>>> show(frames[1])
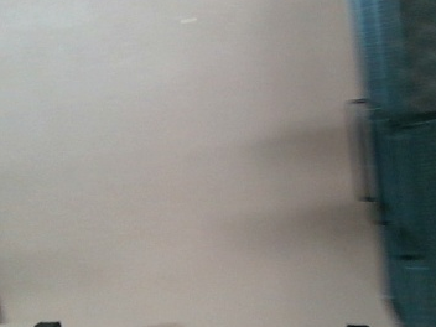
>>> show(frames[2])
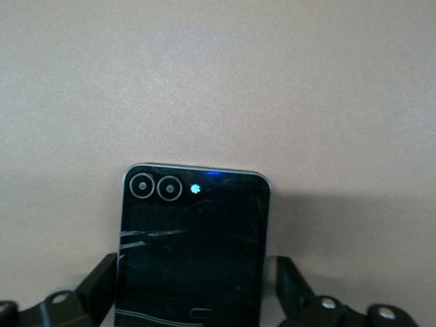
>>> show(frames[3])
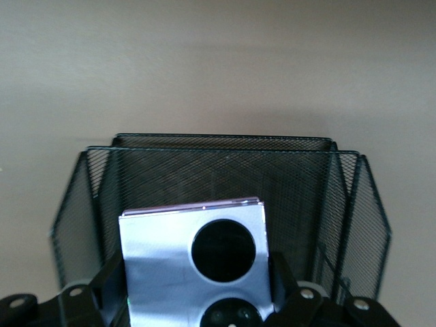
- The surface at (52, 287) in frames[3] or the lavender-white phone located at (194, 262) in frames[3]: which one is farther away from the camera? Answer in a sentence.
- That would be the surface at (52, 287) in frames[3].
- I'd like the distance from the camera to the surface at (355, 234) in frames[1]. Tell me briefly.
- Estimated at 17.2 inches.
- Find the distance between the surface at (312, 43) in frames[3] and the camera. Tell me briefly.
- About 10.6 inches.
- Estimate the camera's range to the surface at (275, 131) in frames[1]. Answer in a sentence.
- The depth is 16.6 inches.
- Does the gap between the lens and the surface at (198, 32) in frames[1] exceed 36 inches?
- No
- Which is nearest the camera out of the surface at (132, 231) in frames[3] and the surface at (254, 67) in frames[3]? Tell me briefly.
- Should be the surface at (132, 231) in frames[3].
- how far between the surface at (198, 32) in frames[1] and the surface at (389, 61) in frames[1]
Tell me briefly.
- approx 6.9 inches
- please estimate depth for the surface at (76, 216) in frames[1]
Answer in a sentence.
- That's 18.0 inches.
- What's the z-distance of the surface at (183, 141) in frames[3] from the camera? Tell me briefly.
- 11.5 inches, roughly.
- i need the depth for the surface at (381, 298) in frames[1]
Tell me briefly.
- 17.6 inches, roughly.
